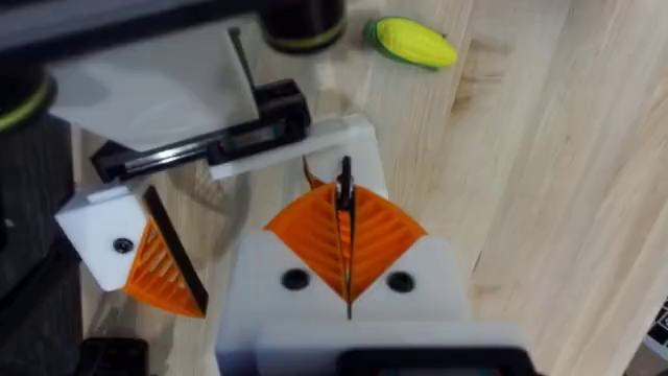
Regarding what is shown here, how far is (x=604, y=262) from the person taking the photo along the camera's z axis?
1.630ft

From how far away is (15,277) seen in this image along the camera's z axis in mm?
1317

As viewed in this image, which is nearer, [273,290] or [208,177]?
[273,290]

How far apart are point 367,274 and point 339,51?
0.254m

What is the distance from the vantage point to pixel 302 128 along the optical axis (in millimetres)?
184

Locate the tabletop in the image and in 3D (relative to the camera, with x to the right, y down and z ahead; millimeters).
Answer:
[564,188], at (263, 7, 445)

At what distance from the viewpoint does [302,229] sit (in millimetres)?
176

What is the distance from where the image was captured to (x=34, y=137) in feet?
3.774

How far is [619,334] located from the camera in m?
0.552

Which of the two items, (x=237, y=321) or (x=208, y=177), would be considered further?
(x=208, y=177)

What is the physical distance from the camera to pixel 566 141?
42.2 centimetres

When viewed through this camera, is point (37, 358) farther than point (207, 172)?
Yes

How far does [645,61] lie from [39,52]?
51.3cm

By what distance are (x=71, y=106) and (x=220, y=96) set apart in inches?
1.84

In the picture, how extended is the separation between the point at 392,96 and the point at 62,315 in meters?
1.609

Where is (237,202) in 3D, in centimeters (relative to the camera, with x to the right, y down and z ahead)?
(-10.5, 2.1, 39.5)

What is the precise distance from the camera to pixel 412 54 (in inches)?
13.19

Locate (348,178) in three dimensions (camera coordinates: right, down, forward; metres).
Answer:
(0.005, -0.002, 0.195)
